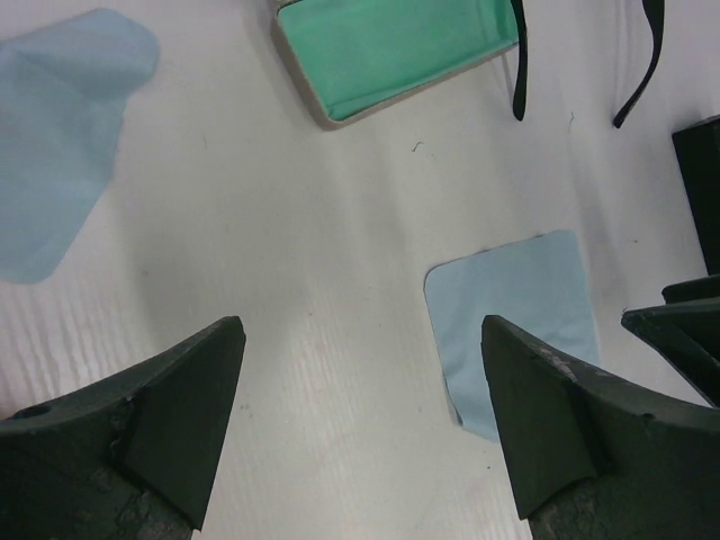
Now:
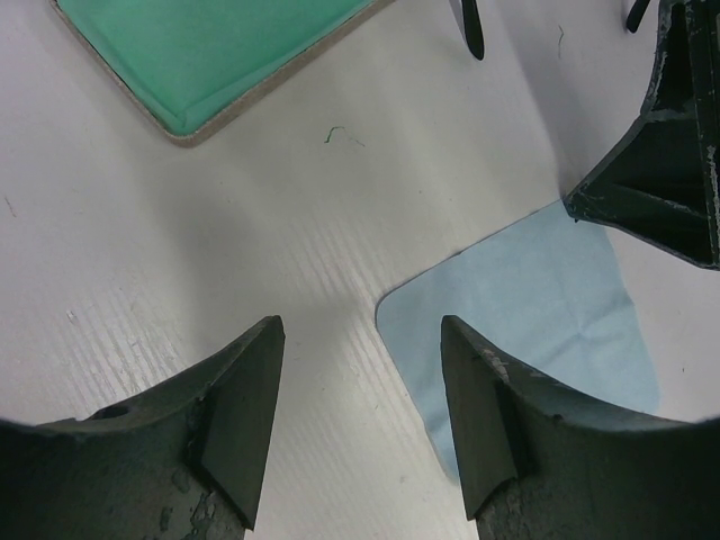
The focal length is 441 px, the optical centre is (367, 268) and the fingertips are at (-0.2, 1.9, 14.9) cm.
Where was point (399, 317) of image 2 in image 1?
[439, 286]
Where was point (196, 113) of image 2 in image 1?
[341, 108]
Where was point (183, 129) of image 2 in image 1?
[333, 117]
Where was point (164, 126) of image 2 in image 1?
[321, 111]
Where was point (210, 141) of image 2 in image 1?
[341, 130]
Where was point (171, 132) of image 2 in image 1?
[327, 115]
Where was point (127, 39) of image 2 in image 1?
[304, 49]
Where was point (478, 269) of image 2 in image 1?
[497, 266]
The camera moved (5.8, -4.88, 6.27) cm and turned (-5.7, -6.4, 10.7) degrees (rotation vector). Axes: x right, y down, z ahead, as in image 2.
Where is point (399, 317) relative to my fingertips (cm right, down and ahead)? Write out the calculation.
In image 1: (439, 286)
Lens distortion: small
Corrected for the turn = (439, 286) rotated by (5.7, 6.4, -10.7) degrees = (489, 223)
Parallax in y = 223 - 317 = -94 px
Pixels from centre = 223 - 268 = -45 px
Depth = (focal length * move down - pixels from centre * move ahead) / parallax = (441 * (-4.88) - (-45) * 6.27) / (-94) = (-2152.08 - (-282.15)) / (-94) = -1869.93 / (-94) = 19.9 cm
Right of the camera = (x - centre x) * depth / focal length = (399 - 367) * 19.9 / 441 = 1.4 cm
Down from the camera = (y - centre y) * depth / focal length = (317 - 268) * 19.9 / 441 = 2.2 cm
From the fingertips = (right, down, depth) - fingertips = (1.4, 2.2, 19.9) - (-0.2, 1.9, 14.9) = (1.6, 0.3, 5.0) cm
Would closing now pinch that exact spot? no
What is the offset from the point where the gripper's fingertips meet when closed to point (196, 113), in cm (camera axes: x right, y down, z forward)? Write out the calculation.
In image 1: (341, 108)
Lens distortion: small
Corrected for the turn = (341, 108) rotated by (5.7, 6.4, -10.7) degrees = (355, 61)
Parallax in x = 355 - 196 = 159 px
Pixels from centre = 355 - 367 = -12 px
Depth = (focal length * move right - pixels from centre * move ahead) / parallax = (441 * 5.8 - (-12) * 6.27) / 159 = (2557.8 - (-75.24)) / 159 = 2633.04 / 159 = 16.6 cm
Right of the camera = (x - centre x) * depth / focal length = (196 - 367) * 16.6 / 441 = -6.4 cm
Down from the camera = (y - centre y) * depth / focal length = (113 - 268) * 16.6 / 441 = -5.8 cm
From the fingertips = (right, down, depth) - fingertips = (-6.4, -5.8, 16.6) - (-0.2, 1.9, 14.9) = (-6.2, -7.7, 1.7) cm
Would closing now pinch that exact spot? no
